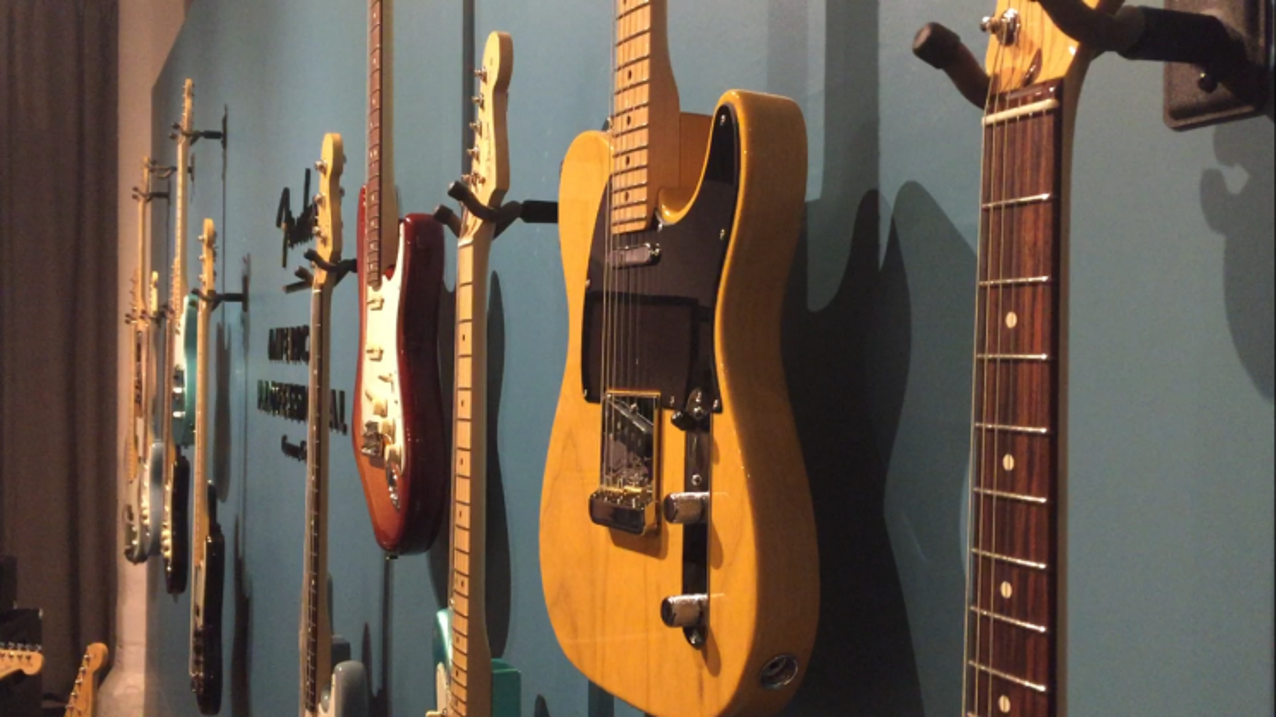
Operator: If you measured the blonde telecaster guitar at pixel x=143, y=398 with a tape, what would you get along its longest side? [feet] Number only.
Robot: 2.7
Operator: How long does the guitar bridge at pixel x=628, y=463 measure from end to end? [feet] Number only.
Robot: 0.3
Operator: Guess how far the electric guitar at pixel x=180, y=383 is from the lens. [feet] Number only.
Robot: 9.8
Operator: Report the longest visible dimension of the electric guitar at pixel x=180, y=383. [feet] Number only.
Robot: 3.1
